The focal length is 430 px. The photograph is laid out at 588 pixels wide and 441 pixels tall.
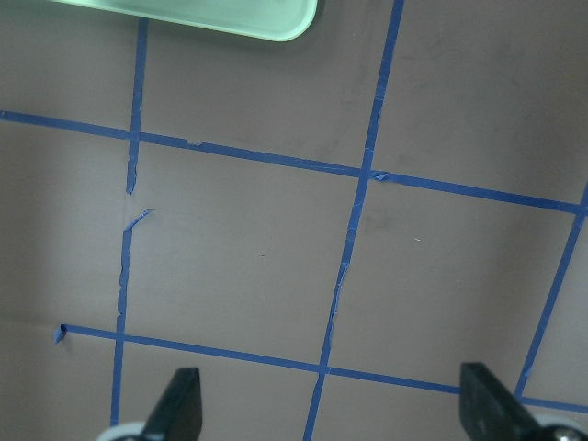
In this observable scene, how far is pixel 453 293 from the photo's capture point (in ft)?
1.570

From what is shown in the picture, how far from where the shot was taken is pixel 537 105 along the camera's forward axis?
0.424m

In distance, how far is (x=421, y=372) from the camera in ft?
1.658

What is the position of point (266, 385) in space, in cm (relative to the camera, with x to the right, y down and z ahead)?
(-3.4, 19.7, 51.4)

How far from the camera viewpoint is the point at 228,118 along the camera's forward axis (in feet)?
1.426

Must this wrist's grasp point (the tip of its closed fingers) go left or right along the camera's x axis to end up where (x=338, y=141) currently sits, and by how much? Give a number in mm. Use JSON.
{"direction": "right", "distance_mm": 32}

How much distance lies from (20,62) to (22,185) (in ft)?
0.414

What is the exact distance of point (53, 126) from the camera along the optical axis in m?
0.440

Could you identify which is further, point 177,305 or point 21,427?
point 21,427

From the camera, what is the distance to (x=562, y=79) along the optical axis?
1.369 ft

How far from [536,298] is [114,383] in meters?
0.504

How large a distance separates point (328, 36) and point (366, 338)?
0.330 m

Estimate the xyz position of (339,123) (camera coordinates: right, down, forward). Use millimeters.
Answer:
(45, -100, 433)

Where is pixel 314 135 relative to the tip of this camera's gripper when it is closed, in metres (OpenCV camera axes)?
(0.008, -0.146, 0.277)

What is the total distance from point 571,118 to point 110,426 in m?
0.633

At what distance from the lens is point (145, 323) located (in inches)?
19.54

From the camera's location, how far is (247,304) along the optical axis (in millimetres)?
487

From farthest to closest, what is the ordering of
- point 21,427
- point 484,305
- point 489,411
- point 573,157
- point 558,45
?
point 21,427 > point 484,305 > point 573,157 > point 558,45 > point 489,411

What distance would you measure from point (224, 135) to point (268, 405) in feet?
1.072

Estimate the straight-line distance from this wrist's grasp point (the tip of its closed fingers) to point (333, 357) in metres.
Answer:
0.359

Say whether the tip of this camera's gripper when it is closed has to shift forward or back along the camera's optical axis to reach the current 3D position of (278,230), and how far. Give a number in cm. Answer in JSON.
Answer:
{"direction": "forward", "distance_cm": 30.3}

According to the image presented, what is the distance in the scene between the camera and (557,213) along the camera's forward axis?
452 millimetres

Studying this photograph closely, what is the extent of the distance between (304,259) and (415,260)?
122mm

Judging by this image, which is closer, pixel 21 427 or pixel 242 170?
pixel 242 170

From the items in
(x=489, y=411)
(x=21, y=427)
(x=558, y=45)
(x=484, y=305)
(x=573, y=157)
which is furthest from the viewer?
(x=21, y=427)

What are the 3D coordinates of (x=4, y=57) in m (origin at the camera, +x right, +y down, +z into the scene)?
(-0.291, -0.165, 0.424)
